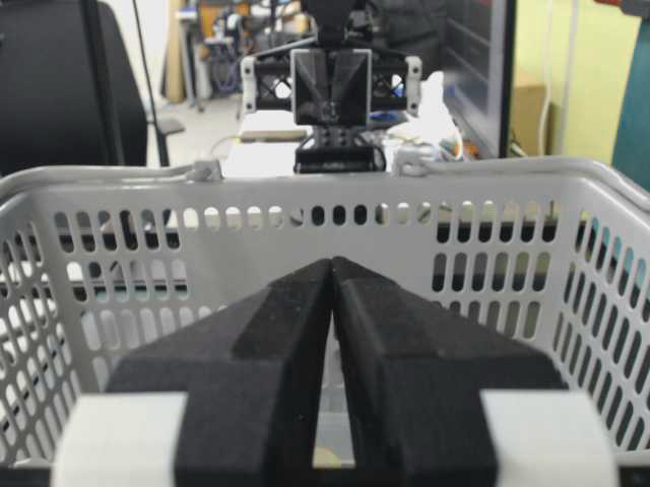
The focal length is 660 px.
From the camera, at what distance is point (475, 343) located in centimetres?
8.9

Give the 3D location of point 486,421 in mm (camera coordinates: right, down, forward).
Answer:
(19, 20, 77)

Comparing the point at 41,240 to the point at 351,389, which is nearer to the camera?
the point at 351,389

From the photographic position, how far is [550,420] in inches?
2.98

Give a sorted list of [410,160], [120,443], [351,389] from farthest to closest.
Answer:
[410,160] > [351,389] > [120,443]

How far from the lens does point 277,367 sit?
0.276 feet

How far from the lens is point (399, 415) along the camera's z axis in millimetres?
77

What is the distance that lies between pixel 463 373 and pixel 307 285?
50mm

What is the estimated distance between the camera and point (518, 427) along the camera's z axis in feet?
0.249

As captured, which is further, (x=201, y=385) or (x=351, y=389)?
(x=351, y=389)

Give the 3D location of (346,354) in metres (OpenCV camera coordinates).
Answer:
(0.005, 0.020, 0.129)

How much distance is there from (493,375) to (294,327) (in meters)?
0.033

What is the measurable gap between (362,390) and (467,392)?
3.3cm

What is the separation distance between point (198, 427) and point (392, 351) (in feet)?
0.089

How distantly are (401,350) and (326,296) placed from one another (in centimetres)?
4.7

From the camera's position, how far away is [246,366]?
84 mm

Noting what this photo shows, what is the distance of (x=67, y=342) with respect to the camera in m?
0.487

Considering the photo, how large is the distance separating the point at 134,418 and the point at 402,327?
0.136ft

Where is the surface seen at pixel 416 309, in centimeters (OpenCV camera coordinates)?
(1.6, 0.9, 10.8)

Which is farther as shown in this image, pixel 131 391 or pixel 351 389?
pixel 351 389

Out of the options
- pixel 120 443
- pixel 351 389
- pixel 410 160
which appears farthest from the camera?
pixel 410 160

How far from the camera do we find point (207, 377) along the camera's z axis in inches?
3.22

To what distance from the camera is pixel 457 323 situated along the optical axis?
10.3 centimetres
